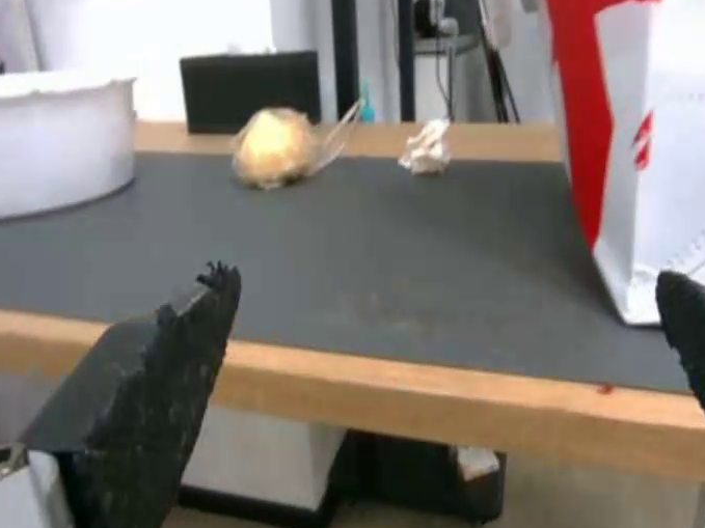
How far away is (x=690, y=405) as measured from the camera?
8.32 inches

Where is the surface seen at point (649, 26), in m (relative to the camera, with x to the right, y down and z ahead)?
(0.146, -0.088, 0.234)

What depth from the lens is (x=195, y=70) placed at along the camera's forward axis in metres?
0.90

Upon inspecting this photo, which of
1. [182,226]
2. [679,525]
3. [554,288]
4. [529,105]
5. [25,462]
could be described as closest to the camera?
[25,462]

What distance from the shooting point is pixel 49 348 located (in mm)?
337

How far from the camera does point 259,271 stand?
38.2 cm

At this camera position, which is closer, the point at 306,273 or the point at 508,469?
the point at 306,273

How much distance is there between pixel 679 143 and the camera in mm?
239

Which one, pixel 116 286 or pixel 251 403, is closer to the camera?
pixel 251 403

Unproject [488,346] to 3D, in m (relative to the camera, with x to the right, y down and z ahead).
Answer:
(0.074, 0.034, 0.268)

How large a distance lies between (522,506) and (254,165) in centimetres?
99.7

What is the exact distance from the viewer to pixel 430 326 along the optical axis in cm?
29.4

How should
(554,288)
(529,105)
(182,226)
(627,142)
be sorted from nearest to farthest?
(627,142) < (554,288) < (182,226) < (529,105)

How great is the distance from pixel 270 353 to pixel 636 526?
1.19 m

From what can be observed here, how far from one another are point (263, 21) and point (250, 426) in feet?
2.29

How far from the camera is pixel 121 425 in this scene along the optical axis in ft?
0.27

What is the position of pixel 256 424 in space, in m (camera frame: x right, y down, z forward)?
(-0.226, 0.292, 1.241)

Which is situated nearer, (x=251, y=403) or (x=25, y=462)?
(x=25, y=462)

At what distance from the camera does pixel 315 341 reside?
0.29m

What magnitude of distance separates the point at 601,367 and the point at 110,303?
1.010 feet

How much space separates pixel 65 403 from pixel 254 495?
130.4 cm

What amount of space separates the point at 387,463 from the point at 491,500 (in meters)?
0.28

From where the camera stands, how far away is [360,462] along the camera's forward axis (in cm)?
132.7
